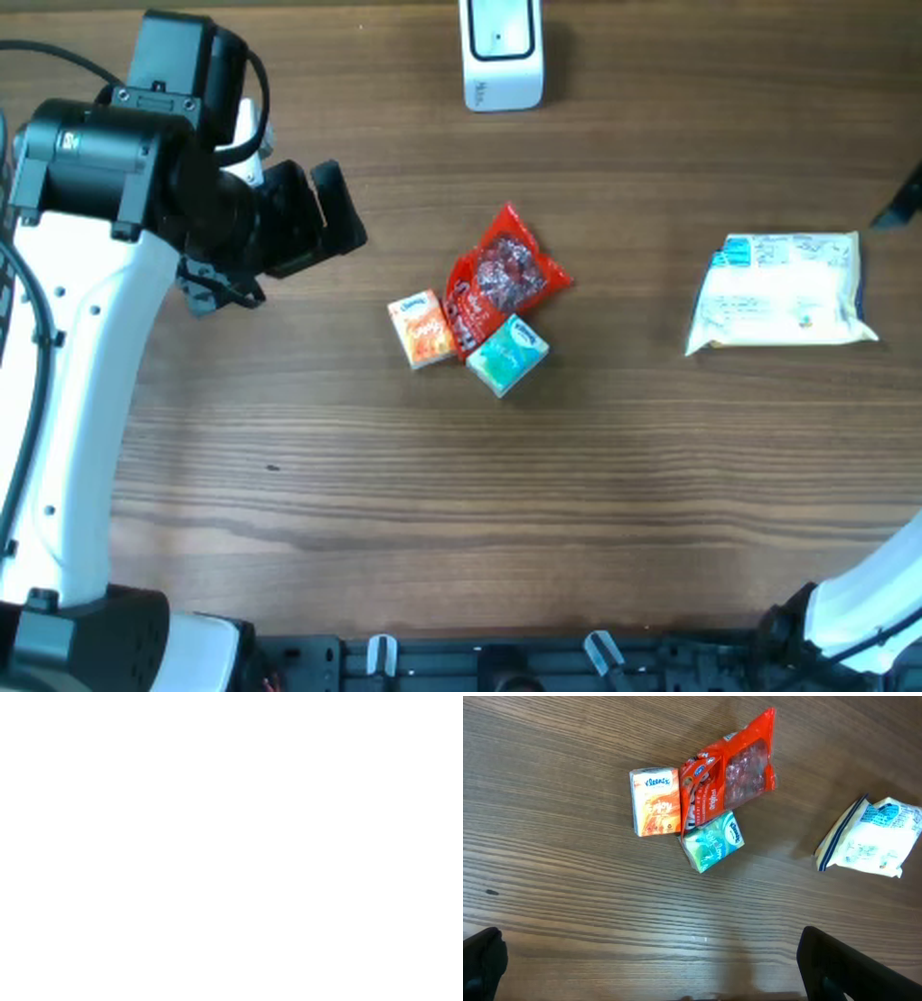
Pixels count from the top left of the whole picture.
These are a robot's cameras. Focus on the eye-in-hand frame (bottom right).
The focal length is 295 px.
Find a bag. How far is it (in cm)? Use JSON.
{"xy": [873, 837], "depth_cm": 43.4}
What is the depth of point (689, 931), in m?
0.428
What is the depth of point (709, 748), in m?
0.321
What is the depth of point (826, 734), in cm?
40.1
